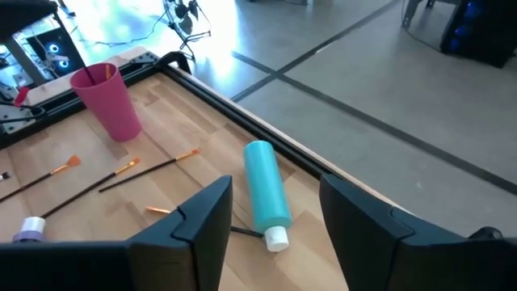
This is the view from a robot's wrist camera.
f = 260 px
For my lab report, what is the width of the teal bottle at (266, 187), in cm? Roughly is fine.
5 cm.
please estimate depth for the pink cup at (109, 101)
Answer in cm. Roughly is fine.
44 cm.
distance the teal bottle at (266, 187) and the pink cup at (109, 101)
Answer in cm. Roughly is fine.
30 cm.
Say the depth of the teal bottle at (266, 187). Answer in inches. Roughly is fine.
14 in.
